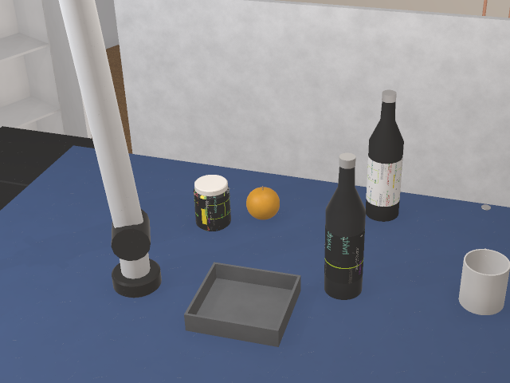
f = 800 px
### Does the bottle near (385,164) lie farther from the camera than the mug near (483,286)? Return JSON.
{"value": true}

### Am I right that the point at (333,61) is closer to the camera than the point at (256,290), or not? Return JSON.
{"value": false}

### Tell me if the point at (466,281) is farther away than the point at (328,189). Return JSON.
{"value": false}

### What's the 3D distance the mug near (483,286) to the bottle near (385,164) (metres)? A rough figure will do. Return JSON.
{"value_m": 0.4}

### What is the distance between the camera and the tray near (244,304) (metres)? A rough figure will do. Return JSON.
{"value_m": 1.6}

### Could you work out the distance between the point at (328,189) and the tray near (244,304) (metres)? A rough figure will do. Return JSON.
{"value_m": 0.5}

